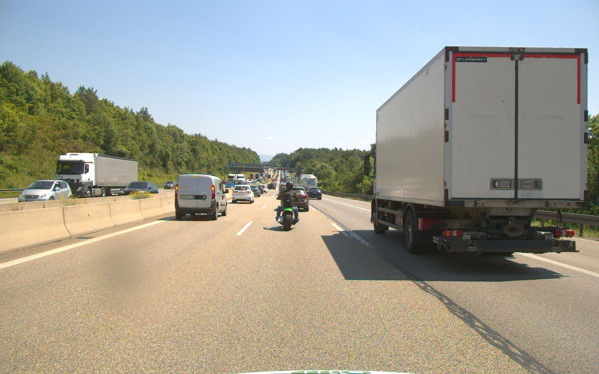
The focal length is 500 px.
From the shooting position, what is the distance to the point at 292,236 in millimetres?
15571

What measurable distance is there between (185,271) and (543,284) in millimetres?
6043

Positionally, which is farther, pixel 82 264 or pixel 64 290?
pixel 82 264

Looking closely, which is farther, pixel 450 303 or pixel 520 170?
pixel 520 170

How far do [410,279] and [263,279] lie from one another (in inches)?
97.3

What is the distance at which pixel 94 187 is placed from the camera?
46041mm

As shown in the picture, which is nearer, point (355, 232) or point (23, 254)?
point (23, 254)

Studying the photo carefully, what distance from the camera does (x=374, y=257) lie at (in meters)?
11.1

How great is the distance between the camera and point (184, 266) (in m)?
9.58

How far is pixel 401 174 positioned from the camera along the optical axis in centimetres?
1285

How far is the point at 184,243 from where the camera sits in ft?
43.2

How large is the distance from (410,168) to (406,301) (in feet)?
17.9

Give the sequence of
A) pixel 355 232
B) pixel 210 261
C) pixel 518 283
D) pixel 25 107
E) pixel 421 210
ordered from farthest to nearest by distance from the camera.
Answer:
pixel 25 107
pixel 355 232
pixel 421 210
pixel 210 261
pixel 518 283

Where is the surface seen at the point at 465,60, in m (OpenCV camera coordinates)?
(2.64, -1.93, 8.25)

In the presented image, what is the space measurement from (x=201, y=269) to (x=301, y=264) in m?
2.00

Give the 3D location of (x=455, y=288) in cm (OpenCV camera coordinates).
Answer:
(236, 156, 787)

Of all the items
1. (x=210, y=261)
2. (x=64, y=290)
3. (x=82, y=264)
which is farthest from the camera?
(x=210, y=261)

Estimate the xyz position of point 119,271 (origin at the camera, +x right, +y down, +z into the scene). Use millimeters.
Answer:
(-3258, 1472, 8874)

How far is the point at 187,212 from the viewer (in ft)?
67.1

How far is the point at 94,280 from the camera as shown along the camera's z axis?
316 inches

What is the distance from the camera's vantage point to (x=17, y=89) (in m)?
75.9

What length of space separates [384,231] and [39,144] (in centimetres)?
6557

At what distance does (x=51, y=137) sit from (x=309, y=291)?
7936cm
